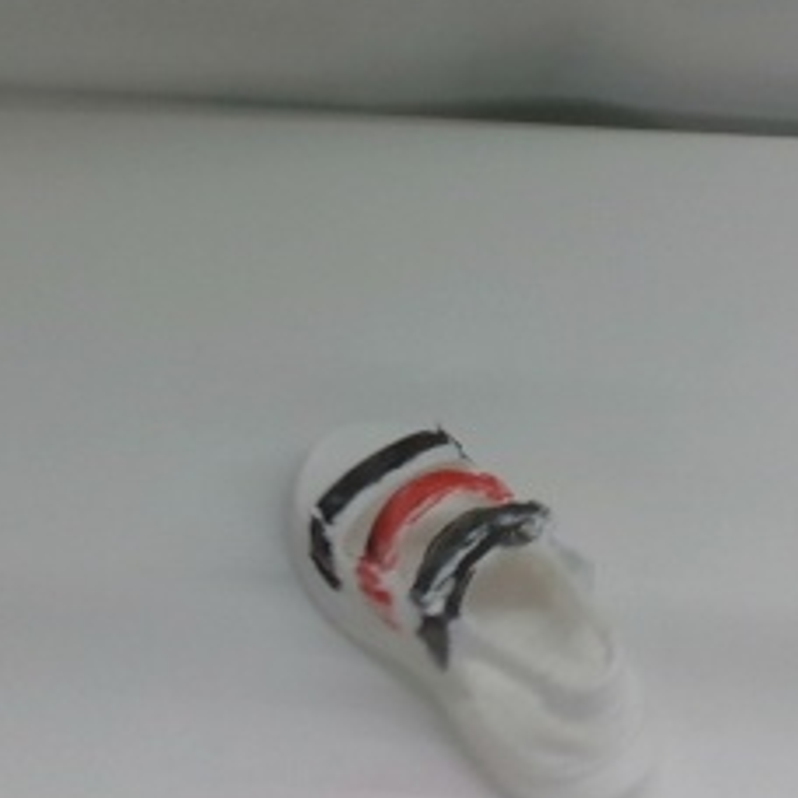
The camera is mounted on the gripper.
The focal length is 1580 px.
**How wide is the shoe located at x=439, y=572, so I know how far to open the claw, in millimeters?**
roughly 54 millimeters

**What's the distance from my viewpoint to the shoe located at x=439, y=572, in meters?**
roughly 0.410 meters

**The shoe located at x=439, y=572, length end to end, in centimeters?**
roughly 13.2 centimeters

